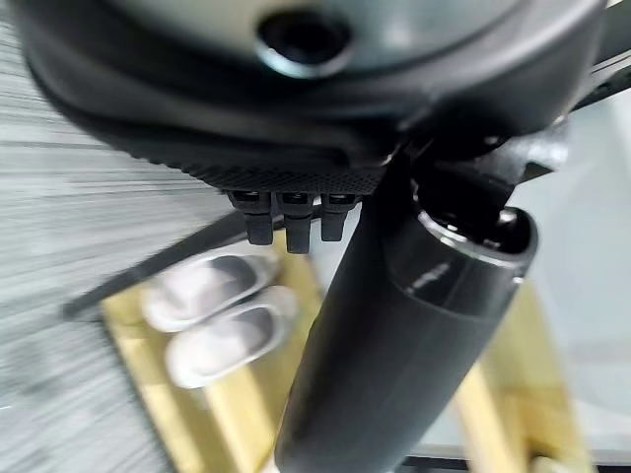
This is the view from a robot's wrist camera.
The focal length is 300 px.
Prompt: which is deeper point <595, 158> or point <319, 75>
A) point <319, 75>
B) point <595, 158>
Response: B

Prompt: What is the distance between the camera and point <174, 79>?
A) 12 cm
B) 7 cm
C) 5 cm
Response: C

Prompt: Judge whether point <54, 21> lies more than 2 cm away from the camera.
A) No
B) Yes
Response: B

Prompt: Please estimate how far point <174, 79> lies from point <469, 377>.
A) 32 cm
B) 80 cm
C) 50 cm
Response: A

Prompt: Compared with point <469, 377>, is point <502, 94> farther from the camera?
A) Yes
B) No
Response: B

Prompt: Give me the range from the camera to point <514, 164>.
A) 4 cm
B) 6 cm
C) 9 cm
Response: B

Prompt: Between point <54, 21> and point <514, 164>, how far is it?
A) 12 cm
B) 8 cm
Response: B

